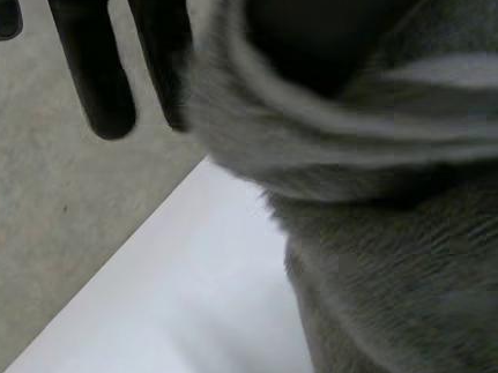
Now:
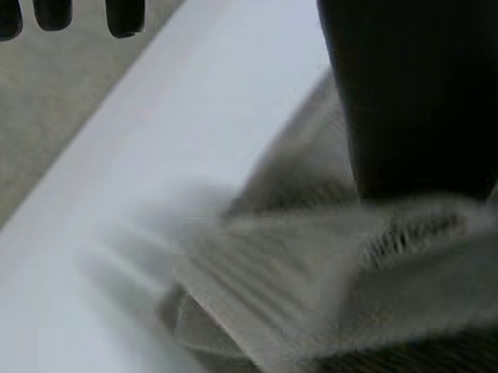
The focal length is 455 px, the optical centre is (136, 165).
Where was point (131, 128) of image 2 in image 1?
[161, 257]
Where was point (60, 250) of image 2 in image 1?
[88, 360]
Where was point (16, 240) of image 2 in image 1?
[65, 332]
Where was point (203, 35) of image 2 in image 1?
[235, 177]
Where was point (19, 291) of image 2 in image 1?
out of view
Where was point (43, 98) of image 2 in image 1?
[103, 206]
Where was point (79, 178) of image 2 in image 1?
[117, 290]
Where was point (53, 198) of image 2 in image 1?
[98, 301]
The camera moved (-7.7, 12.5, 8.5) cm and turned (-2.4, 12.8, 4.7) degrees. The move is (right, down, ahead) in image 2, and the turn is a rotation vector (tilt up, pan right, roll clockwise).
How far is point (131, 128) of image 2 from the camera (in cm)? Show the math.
Same point in image 1: (161, 257)
Lens distortion: small
With the camera's turn undone = (161, 257) rotated by (2.4, -12.8, -4.7) degrees = (66, 240)
Shift in y = 240 − 128 = 112 px
Pixels from centre = 240 − 165 = 75 px
Depth = (focal length × move down − pixels from centre × move ahead) / shift = (455 × 12.5 − 75 × 8.5) / 112 = (5687.5 − 637.5) / 112 = 5050 / 112 = 45.1 cm
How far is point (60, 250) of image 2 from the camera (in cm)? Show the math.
Same point in image 1: (88, 360)
Lens distortion: small
With the camera's turn undone = (88, 360) rotated by (2.4, -12.8, -4.7) degrees = (-1, 354)
Shift in y = 354 − 250 = 104 px
Pixels from centre = 354 − 165 = 189 px
Depth = (focal length × move down − pixels from centre × move ahead) / shift = (455 × 12.5 − 189 × 8.5) / 104 = (5687.5 − 1606.5) / 104 = 4081 / 104 = 39.2 cm
